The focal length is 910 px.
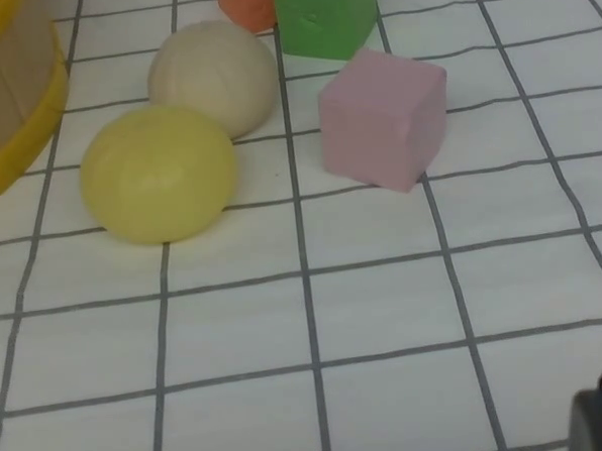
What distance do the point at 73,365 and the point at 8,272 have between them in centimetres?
5.5

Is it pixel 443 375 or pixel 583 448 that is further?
pixel 443 375

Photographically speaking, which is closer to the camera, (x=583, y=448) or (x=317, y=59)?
(x=583, y=448)

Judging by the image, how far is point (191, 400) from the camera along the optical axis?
27.6 centimetres

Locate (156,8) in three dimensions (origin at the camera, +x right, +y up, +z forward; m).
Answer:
(-0.071, 0.107, 0.458)

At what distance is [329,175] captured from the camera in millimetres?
344

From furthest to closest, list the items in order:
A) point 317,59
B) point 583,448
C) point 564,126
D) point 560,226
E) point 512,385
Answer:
1. point 317,59
2. point 564,126
3. point 560,226
4. point 512,385
5. point 583,448

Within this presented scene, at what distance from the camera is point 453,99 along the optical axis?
0.364 m

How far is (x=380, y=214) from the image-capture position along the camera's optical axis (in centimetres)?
32.3

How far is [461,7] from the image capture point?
0.414 meters

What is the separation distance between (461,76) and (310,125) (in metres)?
0.066

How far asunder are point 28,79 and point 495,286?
0.204 m

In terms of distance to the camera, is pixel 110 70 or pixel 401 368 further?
pixel 110 70

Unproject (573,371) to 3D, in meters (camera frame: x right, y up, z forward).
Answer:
(0.078, -0.042, 0.261)

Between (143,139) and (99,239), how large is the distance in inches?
1.71

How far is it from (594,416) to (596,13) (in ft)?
1.067

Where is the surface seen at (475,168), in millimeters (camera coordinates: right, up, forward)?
(64, 21, 332)

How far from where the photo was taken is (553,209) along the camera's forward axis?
0.310 metres

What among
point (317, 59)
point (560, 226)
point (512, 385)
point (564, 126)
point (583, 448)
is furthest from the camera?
point (317, 59)

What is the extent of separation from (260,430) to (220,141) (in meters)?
0.111

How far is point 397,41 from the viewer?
402 millimetres

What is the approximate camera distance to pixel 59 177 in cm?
36.7

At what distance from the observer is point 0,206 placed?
0.357 metres
